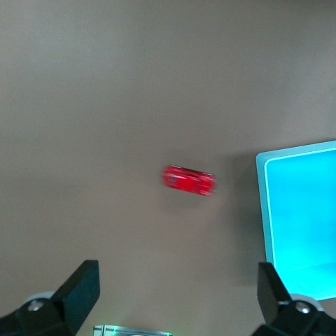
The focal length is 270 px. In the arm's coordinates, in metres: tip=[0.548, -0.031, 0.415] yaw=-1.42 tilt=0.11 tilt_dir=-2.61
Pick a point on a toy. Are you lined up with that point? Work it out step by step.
Toy: at (189, 179)
Where the gripper would land: (183, 153)
Gap right in the picture ≈ 0.012 m
Gap up in the picture ≈ -0.050 m
Picture right, in the arm's axes = (cos(yaw), sin(yaw)) = (cos(-1.42), sin(-1.42)) = (0.150, -0.989)
Picture up, in the arm's axes = (-sin(yaw), cos(yaw)) = (0.989, 0.150)
Move = gap right · picture right + gap up · picture up = 0.012 · (0.150, -0.989) + (-0.050) · (0.989, 0.150) = (-0.048, -0.019) m
Goal = tip + move = (0.548, -0.031) + (-0.048, -0.019) = (0.500, -0.050) m
Length of the move = √((-0.048)² + (-0.019)²) = 0.052 m
Lined up (within 0.02 m)? 0.052 ≥ 0.02, so no
